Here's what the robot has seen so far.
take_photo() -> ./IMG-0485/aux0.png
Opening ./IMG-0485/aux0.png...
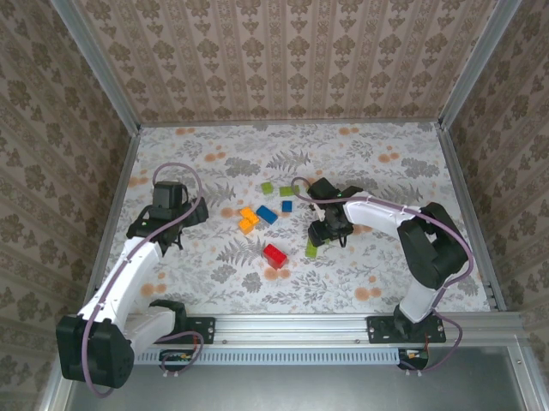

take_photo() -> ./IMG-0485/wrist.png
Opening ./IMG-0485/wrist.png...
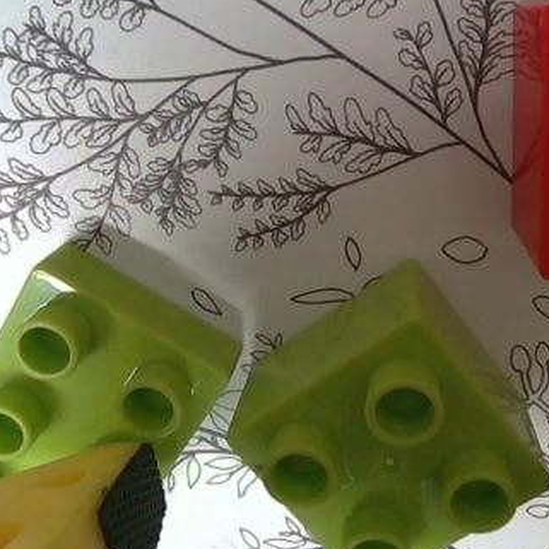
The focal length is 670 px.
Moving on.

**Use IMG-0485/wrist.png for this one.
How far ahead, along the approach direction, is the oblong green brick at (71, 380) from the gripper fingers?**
0.8 cm

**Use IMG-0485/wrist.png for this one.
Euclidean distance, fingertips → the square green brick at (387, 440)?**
1.4 cm

